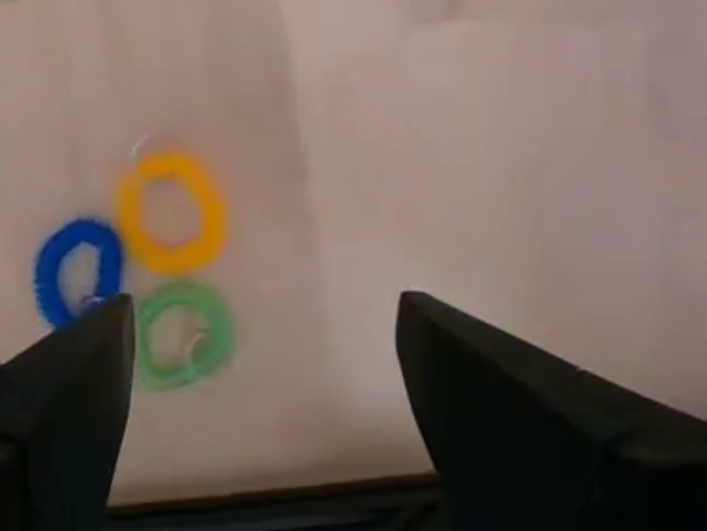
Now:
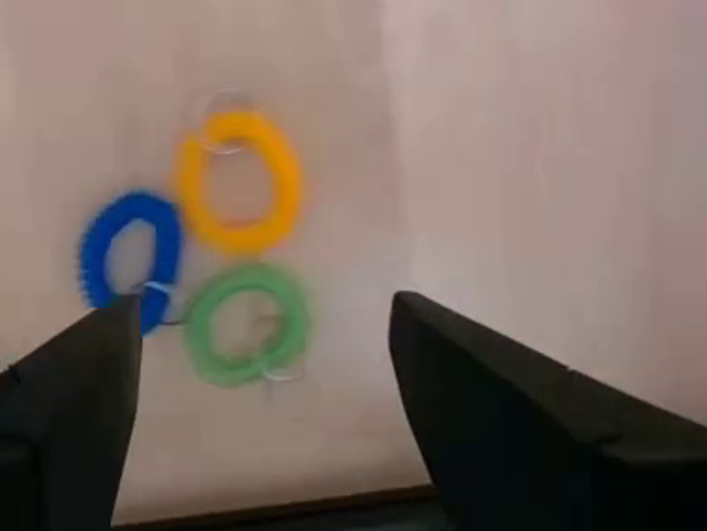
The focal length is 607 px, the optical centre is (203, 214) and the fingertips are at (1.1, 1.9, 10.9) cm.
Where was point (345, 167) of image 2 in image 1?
[261, 199]
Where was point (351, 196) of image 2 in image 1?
[268, 223]
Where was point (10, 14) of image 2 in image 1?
out of view
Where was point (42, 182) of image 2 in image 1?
[4, 209]
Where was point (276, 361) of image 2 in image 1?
[205, 368]
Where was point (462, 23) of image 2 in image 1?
[361, 76]
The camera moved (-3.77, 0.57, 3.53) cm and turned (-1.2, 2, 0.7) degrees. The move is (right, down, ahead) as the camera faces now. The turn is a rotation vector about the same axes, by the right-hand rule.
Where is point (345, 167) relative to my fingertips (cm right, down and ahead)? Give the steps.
Match in image 1: (261, 199)
Lens distortion: small
With the camera's turn undone = (261, 199) rotated by (1.2, -2, -0.7) degrees = (239, 186)
Disparity in x = 239 − 345 = -106 px
Pixels from centre = 239 − 203 = 36 px
Depth = (focal length × move right − pixels from centre × move ahead) ÷ disparity = (607 × (-3.77) − 36 × 3.53) ÷ (-106) = (-2288.39 − 127.08) ÷ (-106) = -2415.47 ÷ (-106) = 22.8 cm
Right of the camera = (x − centre x) × depth ÷ focal length = (345 − 203) × 22.8 ÷ 607 = 5.3 cm
Down from the camera = (y − centre y) × depth ÷ focal length = (167 − 214) × 22.8 ÷ 607 = -1.8 cm
From the fingertips = (right, down, depth) − fingertips = (5.3, -1.8, 22.8) − (1.1, 1.9, 10.9) = (4.2, -3.7, 11.9) cm
Between the fingers? no
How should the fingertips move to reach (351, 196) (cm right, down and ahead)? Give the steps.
Match in image 1: (268, 223)
Lens distortion: small
With the camera's turn undone = (268, 223) rotated by (1.2, -2, -0.7) degrees = (247, 210)
Disparity in x = 247 − 351 = -104 px
Pixels from centre = 247 − 203 = 44 px
Depth = (focal length × move right − pixels from centre × move ahead) ÷ disparity = (607 × (-3.77) − 44 × 3.53) ÷ (-104) = (-2288.39 − 155.32) ÷ (-104) = -2443.71 ÷ (-104) = 23.5 cm
Right of the camera = (x − centre x) × depth ÷ focal length = (351 − 203) × 23.5 ÷ 607 = 5.7 cm
Down from the camera = (y − centre y) × depth ÷ focal length = (196 − 214) × 23.5 ÷ 607 = -0.7 cm
From the fingertips = (right, down, depth) − fingertips = (5.7, -0.7, 23.5) − (1.1, 1.9, 10.9) = (4.6, -2.6, 12.6) cm
Between the fingers? no
